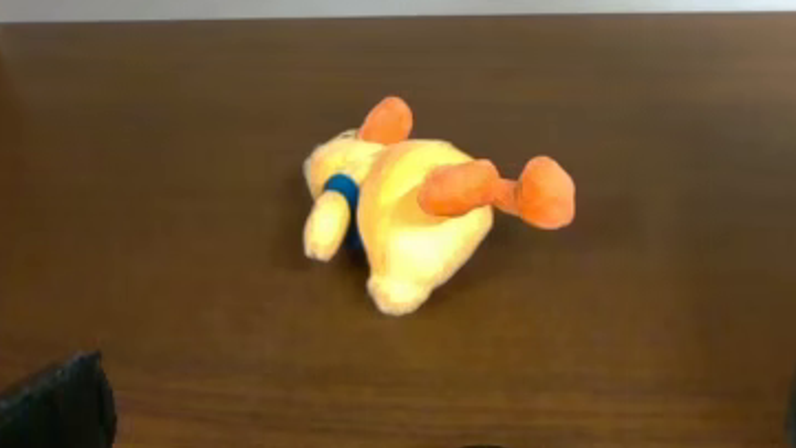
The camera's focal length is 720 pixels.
With the gripper as reference, the plush duck near (404, 193) sits to the left.
The plush duck near (404, 193) has a depth from the camera of 31.9 cm.
